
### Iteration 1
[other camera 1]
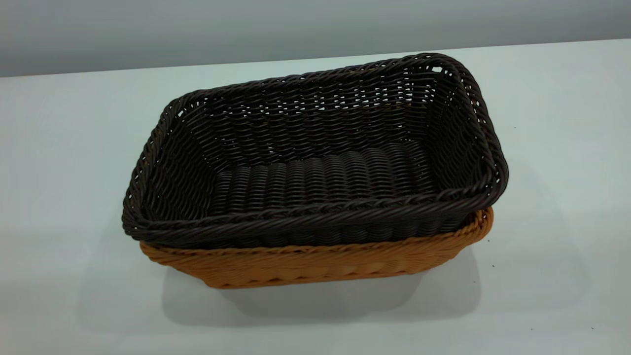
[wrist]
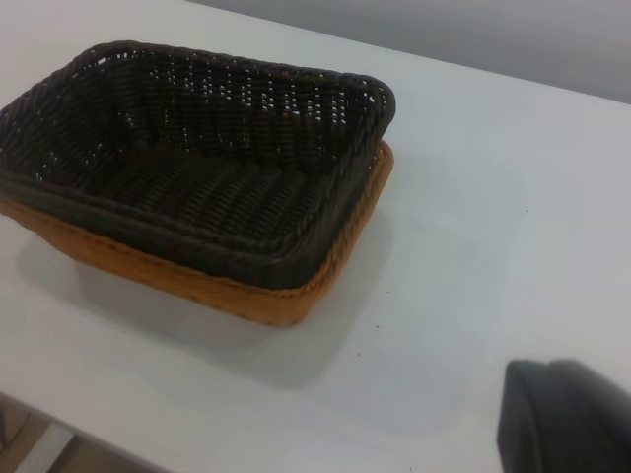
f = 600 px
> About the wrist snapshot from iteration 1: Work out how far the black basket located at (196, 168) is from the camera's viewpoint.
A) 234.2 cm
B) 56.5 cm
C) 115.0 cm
B
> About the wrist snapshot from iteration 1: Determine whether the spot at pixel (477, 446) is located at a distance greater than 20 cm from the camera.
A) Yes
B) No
A

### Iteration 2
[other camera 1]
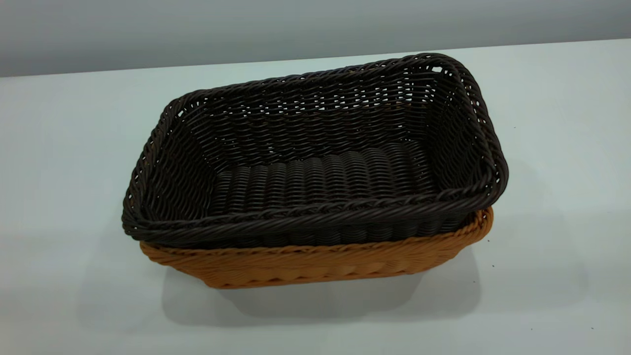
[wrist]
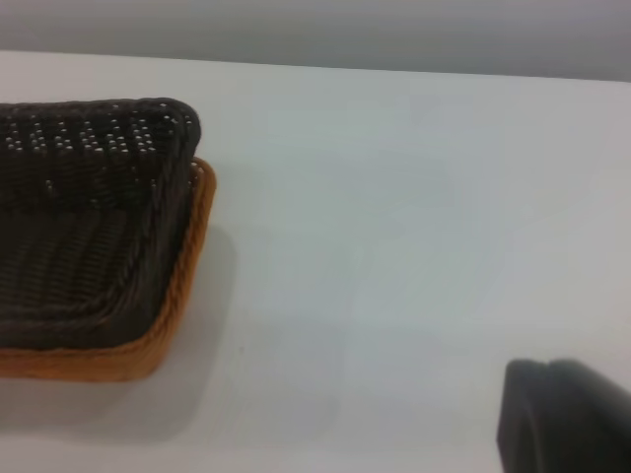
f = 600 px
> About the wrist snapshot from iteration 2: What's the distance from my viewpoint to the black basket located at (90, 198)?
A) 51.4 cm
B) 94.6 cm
A
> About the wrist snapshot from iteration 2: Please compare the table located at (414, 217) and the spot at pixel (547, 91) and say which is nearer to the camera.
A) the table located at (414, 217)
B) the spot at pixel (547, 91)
A
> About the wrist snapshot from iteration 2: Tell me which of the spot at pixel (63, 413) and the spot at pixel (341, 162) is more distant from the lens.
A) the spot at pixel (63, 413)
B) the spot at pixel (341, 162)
B
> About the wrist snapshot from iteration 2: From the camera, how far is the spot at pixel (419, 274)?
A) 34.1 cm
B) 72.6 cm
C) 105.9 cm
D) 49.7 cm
D
